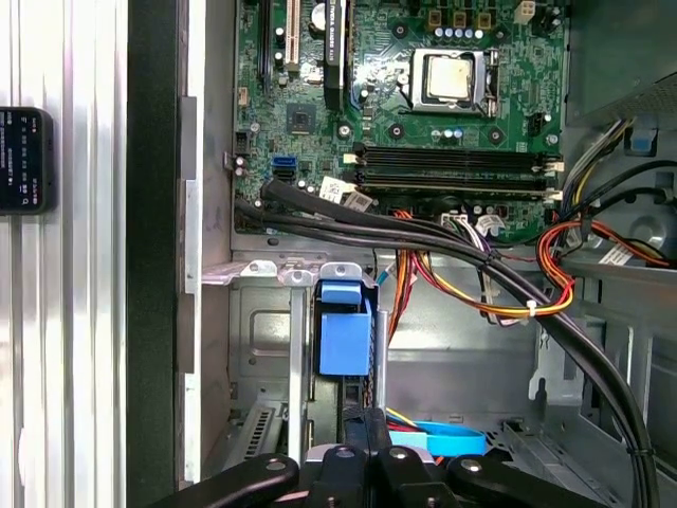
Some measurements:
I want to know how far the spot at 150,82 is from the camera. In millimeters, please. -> 153 mm.
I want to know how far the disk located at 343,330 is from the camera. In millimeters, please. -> 175 mm.
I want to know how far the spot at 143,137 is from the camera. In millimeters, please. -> 154 mm.
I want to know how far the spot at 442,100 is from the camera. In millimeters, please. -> 306 mm.
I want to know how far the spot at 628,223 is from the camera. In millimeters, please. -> 330 mm.
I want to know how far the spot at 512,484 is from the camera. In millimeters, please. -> 94 mm.
